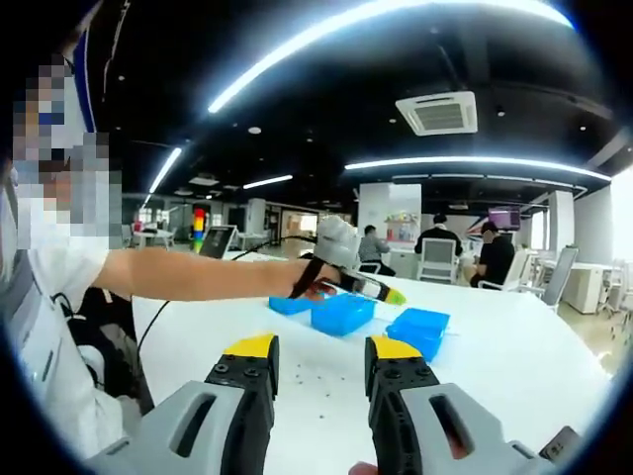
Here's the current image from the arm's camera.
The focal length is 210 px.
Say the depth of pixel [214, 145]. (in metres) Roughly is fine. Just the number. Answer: 3.5
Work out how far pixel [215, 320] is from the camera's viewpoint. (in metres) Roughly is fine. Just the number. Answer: 0.5
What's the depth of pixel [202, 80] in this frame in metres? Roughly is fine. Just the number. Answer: 1.7
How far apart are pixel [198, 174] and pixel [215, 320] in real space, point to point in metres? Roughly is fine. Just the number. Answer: 5.7
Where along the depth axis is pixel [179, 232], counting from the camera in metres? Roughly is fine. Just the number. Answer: 4.8
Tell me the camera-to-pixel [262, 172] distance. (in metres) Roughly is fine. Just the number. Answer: 5.0
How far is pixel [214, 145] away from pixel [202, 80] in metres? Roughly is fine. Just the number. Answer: 2.0
